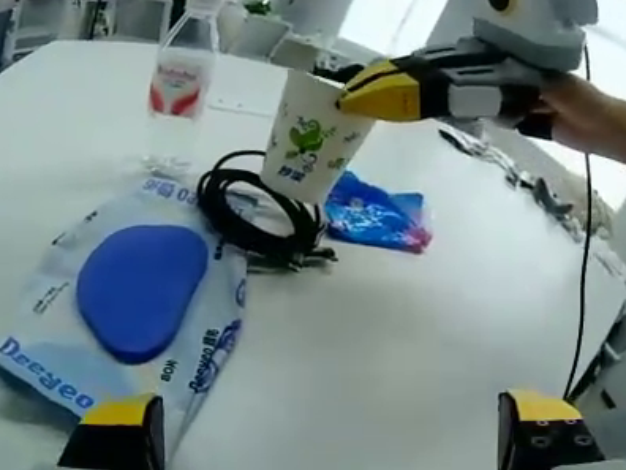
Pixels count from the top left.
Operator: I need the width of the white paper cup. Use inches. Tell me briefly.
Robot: The white paper cup is roughly 2.3in across.
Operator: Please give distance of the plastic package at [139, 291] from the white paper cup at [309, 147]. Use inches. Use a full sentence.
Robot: Measured in 3D, the distance from the plastic package to the white paper cup is 5.5in.
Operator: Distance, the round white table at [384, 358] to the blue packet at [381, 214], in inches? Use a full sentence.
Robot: The Euclidean distance from the round white table to the blue packet measures 6.9in.
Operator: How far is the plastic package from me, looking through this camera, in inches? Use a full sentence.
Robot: The estimated depth of the plastic package from the camera is 6.9in.
